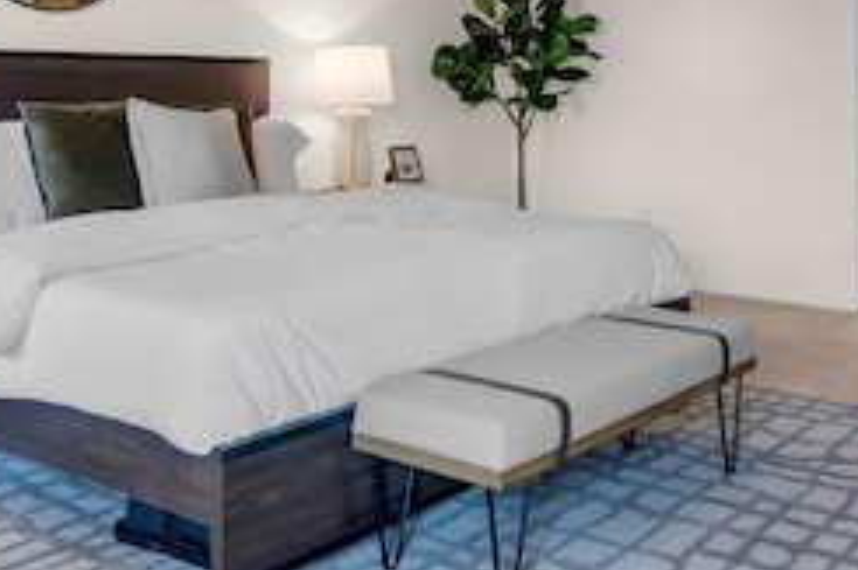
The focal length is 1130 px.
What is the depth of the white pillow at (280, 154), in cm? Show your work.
Edge pixels: (279, 117), (279, 194)
Physical size ≈ 32.2 cm
Size in pixels = 194 - 117 = 77 px
Depth = focal length · physical size / size in pixels = 1130 · 32.2 / 77 = 472.5 cm
